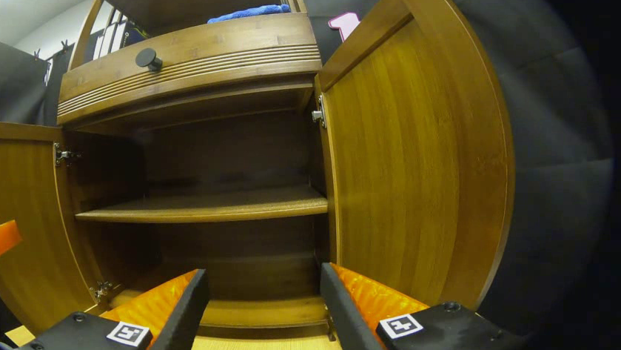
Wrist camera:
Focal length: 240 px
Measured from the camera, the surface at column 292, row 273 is 27.7 in away.
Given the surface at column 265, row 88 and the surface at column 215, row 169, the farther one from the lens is the surface at column 215, row 169.
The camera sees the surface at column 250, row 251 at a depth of 30.5 in.
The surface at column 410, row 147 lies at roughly 7.1 in from the camera.
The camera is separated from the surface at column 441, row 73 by 4.8 in.
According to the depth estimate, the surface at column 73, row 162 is 13.7 in from the camera.
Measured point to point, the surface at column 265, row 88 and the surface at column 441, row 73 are 12.3 in apart.
